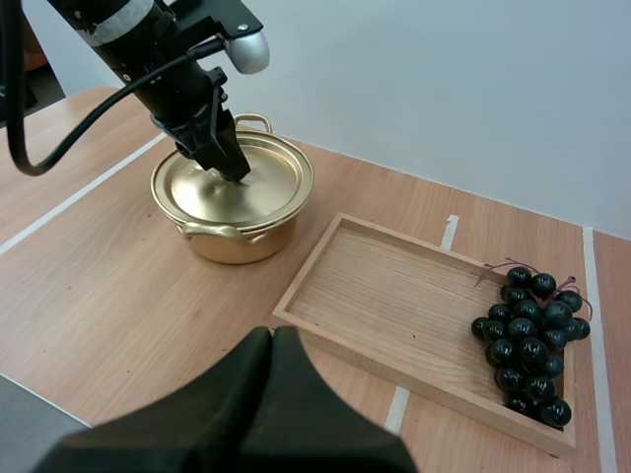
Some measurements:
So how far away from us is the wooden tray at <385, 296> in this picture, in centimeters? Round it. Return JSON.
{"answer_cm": 39}
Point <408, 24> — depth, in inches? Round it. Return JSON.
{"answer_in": 17}
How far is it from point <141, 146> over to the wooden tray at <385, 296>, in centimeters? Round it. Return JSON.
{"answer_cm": 42}
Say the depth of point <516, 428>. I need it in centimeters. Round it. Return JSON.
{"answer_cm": 30}
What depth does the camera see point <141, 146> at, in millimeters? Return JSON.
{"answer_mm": 565}
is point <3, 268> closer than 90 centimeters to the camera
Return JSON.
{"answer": true}
